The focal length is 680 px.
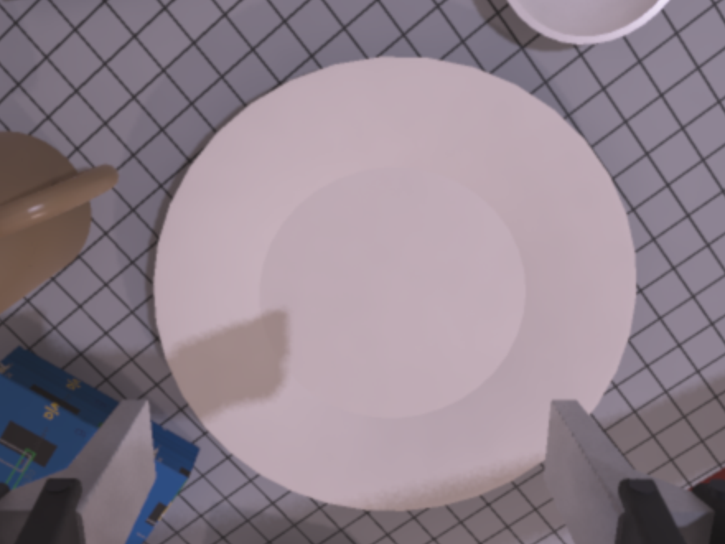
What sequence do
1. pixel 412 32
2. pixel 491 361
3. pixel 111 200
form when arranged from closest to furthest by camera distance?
pixel 412 32, pixel 111 200, pixel 491 361

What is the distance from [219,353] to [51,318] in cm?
8.9

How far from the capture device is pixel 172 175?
0.324 meters

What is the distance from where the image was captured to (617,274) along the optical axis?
0.325m

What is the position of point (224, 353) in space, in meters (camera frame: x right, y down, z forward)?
(-0.069, 0.041, 0.340)

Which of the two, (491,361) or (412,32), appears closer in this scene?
(412,32)

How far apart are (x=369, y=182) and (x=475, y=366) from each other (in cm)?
11.0

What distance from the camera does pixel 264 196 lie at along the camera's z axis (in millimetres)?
318

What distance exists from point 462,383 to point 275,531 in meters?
0.139

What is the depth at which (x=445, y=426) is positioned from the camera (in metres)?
0.358

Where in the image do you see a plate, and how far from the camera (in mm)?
[392,282], 337 mm

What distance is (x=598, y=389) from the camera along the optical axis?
13.48 inches

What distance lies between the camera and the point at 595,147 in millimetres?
322

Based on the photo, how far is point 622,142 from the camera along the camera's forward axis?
322 millimetres

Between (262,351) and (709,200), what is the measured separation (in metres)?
0.228

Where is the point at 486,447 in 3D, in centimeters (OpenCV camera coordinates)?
(6.4, 9.1, 35.6)

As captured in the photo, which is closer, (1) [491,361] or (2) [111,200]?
(2) [111,200]

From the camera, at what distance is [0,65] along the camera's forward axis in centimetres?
30.8
